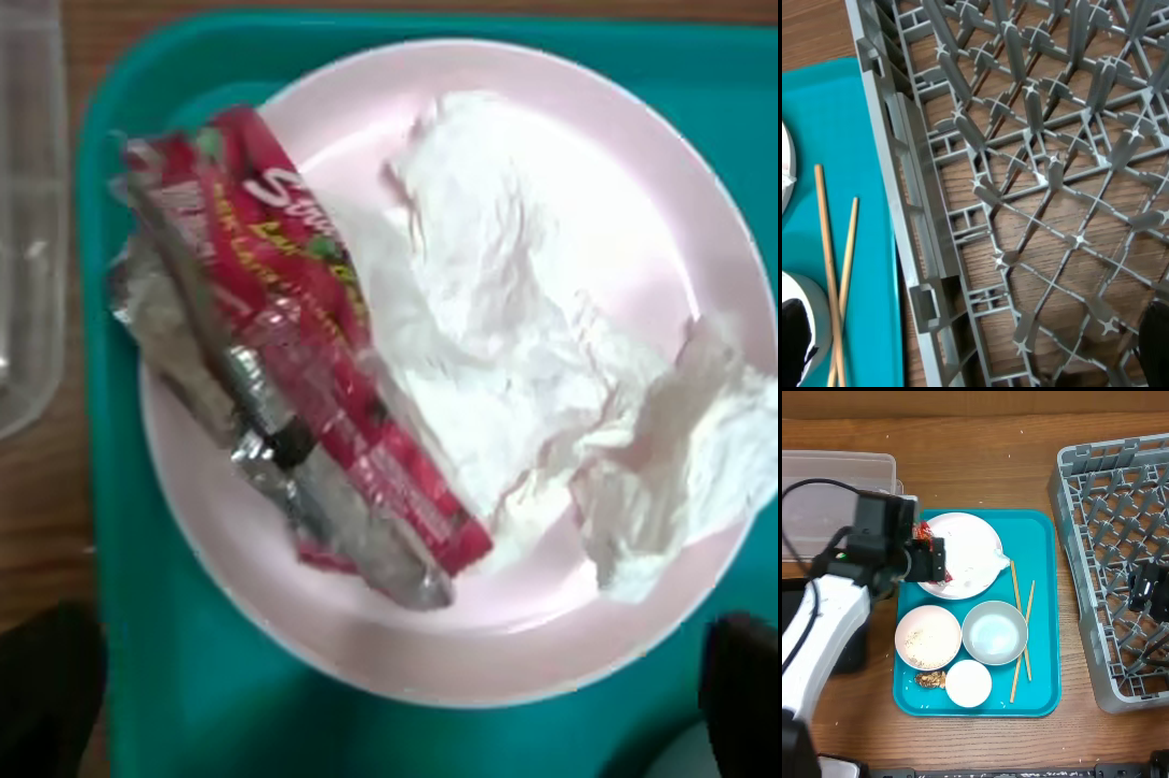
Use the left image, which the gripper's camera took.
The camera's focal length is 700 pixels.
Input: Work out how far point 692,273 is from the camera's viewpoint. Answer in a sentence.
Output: The camera is 22.0 cm from point 692,273.
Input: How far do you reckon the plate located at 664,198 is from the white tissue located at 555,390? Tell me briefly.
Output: Close to 6.9 cm.
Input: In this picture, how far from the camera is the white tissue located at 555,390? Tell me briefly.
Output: 21.5 cm or so.
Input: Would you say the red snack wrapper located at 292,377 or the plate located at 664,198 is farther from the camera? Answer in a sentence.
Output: That would be the plate.
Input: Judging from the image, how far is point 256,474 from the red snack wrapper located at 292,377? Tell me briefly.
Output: roughly 3.2 cm
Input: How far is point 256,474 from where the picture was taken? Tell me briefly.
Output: Looks like 16.6 cm.
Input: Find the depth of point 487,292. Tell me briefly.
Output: Looks like 21.3 cm.
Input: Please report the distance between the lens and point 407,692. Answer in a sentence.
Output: The depth is 18.3 cm.
